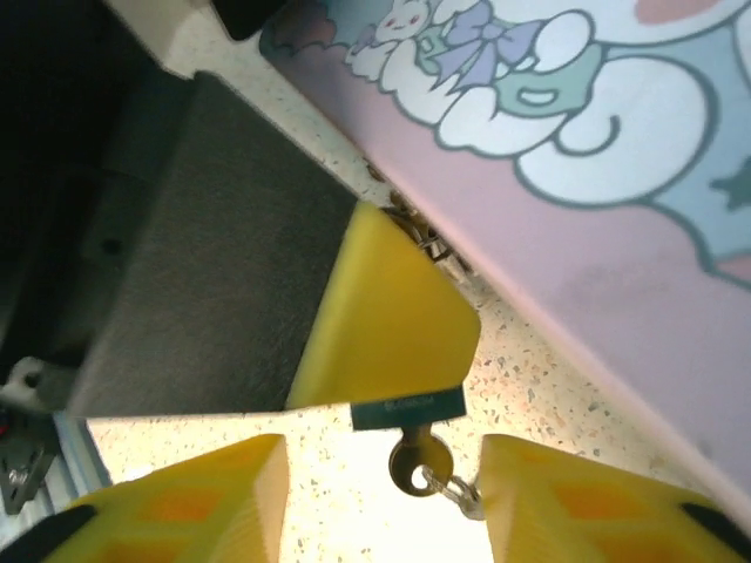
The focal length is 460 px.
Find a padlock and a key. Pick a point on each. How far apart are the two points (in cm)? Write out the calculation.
Padlock: at (408, 409), depth ≈ 9.2 cm
Key: at (413, 460), depth ≈ 10.0 cm
Gap in the image plane ≈ 1.3 cm
Depth gap = 10.0 - 9.2 = 0.8 cm
Distance = √(gap in the image plane² + depth gap²) = √(1.3² + 0.8²) = 1.5 cm
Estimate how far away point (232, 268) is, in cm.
7.1
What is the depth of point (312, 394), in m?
0.07
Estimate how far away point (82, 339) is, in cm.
8.0
